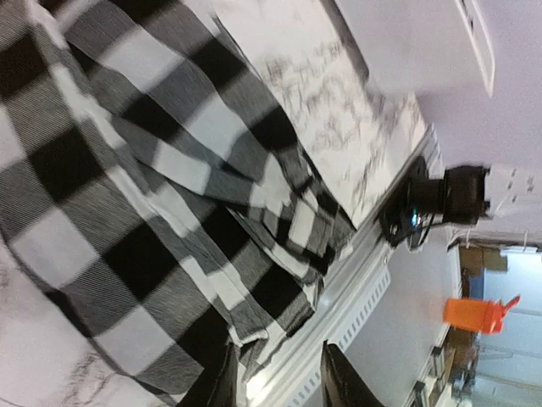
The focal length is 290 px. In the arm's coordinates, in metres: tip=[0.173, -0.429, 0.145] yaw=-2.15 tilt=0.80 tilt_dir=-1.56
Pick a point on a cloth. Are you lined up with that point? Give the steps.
Cloth: at (170, 212)
Going straight down, the gripper lands at: (173, 289)
Error right in the picture ≈ 0.005 m
Error up in the picture ≈ 0.050 m
Picture right, in the arm's axes = (cos(yaw), sin(yaw)) = (cos(-2.15), sin(-2.15)) = (-0.547, -0.837)
Picture up, in the arm's axes = (-sin(yaw), cos(yaw)) = (0.837, -0.547)
Move = error right · picture right + error up · picture up = 0.005 · (-0.547, -0.837) + 0.050 · (0.837, -0.547) = (0.039, -0.032) m
Target = tip + move = (0.173, -0.429) + (0.039, -0.032) = (0.212, -0.461) m
Distance to move = √(0.039² + (-0.032)²) = 0.050 m
Lined up (within 0.02 m)? 0.050 ≥ 0.02, so no
